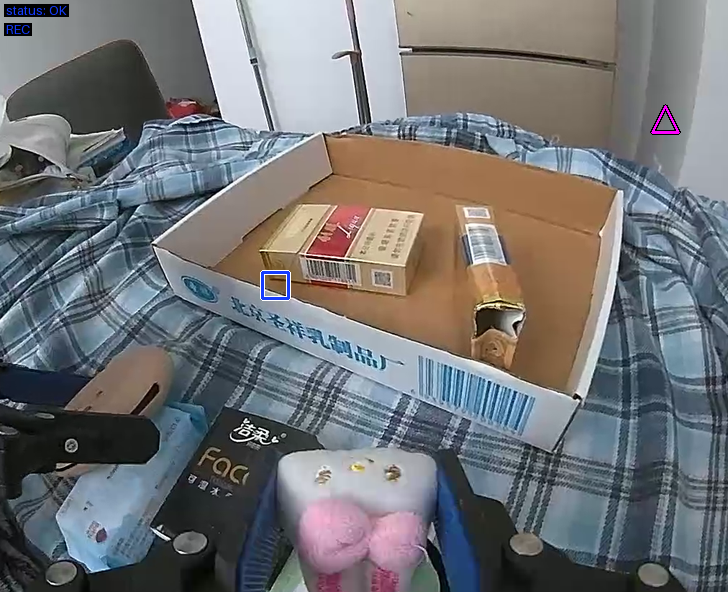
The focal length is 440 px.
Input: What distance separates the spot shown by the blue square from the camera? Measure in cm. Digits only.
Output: 26.6
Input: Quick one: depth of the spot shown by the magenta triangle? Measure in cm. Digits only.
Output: 106.0
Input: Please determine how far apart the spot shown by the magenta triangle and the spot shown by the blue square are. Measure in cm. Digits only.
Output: 138.5
